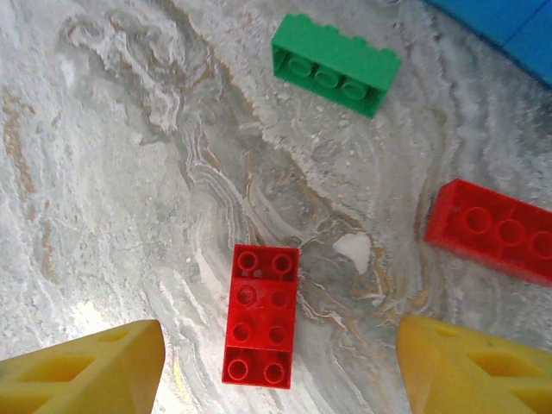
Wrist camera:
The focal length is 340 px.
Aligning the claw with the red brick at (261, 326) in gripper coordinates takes 0.8 centimeters left and 4.4 centimeters down.
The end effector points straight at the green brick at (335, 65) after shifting 2.8 centimeters right and 6.4 centimeters up.
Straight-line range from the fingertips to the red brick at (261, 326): 6.6 centimeters.
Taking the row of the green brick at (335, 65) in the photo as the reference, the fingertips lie below it.
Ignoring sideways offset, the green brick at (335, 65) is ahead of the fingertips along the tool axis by 11.0 centimeters.
